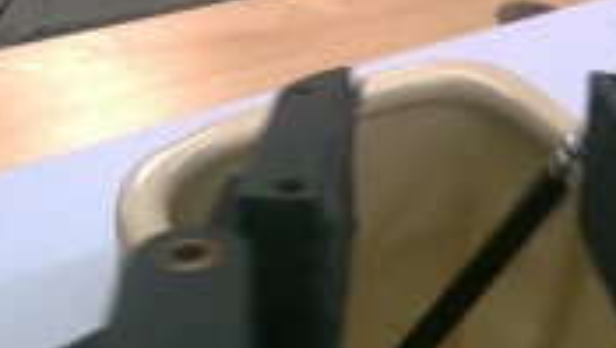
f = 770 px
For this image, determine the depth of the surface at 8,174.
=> 27.1 cm
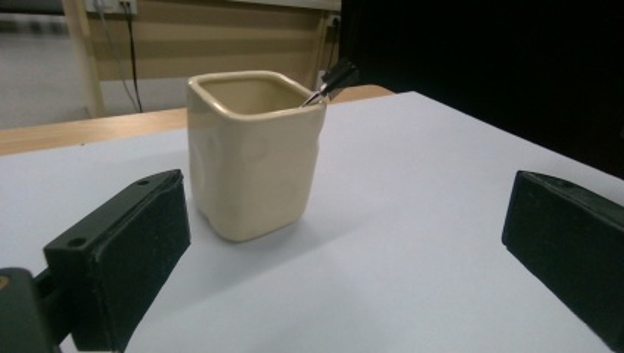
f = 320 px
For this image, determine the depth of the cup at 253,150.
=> 19.8 cm
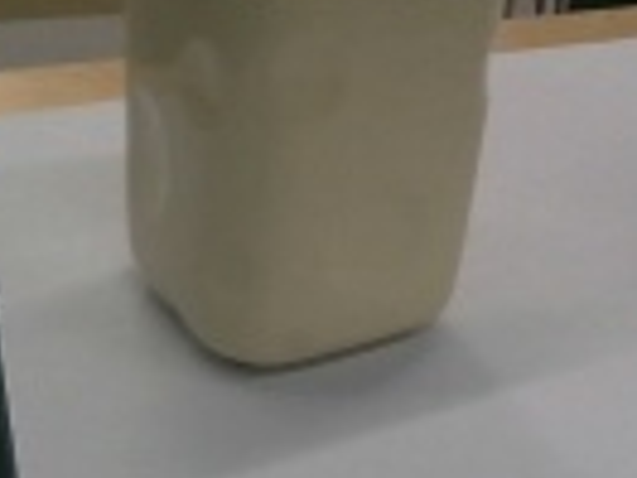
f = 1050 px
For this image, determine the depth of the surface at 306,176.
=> 25.5 cm
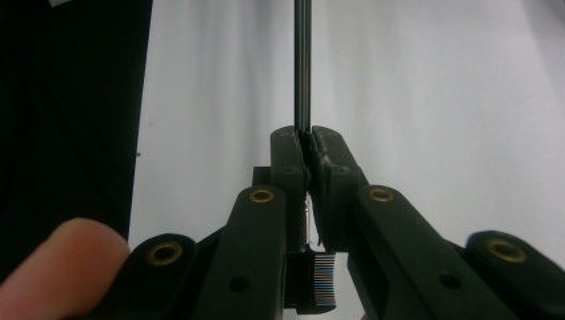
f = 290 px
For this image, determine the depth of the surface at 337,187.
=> 8.1 cm
